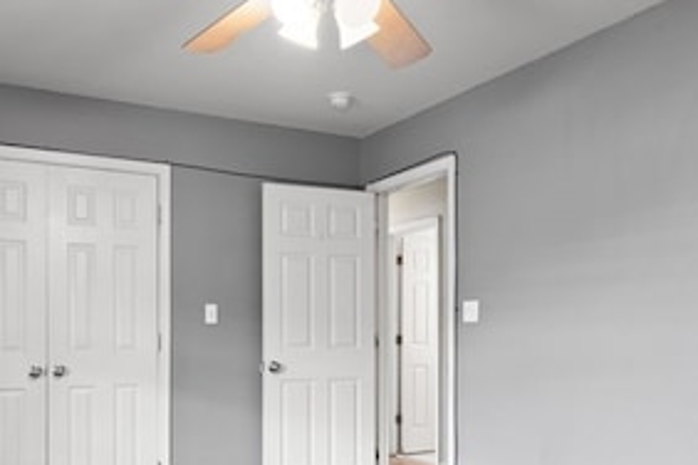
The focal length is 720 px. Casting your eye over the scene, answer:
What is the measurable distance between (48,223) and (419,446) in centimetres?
418

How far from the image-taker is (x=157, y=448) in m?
4.07

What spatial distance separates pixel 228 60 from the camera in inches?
145

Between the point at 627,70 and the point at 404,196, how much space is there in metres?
3.49

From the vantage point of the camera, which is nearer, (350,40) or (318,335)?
(350,40)

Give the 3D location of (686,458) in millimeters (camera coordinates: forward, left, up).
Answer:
(2824, -1335, -906)

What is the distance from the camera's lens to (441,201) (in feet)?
21.1

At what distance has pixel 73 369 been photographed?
3.89 meters

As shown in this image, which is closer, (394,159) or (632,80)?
(632,80)

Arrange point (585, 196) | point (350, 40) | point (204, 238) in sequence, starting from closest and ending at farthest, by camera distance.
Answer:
point (350, 40) < point (585, 196) < point (204, 238)

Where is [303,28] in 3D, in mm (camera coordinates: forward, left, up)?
(2228, 141, 588)

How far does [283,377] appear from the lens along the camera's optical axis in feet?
14.6

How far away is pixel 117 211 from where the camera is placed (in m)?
4.16

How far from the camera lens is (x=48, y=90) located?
4.07m

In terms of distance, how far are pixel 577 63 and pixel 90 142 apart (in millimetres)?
2624

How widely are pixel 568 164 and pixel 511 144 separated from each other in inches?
16.2

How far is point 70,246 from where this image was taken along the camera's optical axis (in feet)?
13.1

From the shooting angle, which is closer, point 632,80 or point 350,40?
point 350,40

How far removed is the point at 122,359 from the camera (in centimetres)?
405

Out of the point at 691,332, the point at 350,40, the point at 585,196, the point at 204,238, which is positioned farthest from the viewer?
the point at 204,238

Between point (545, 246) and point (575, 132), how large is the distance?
0.55 m

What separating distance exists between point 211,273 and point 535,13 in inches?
91.5

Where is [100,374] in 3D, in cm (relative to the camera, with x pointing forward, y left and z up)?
(397, 142, -82)
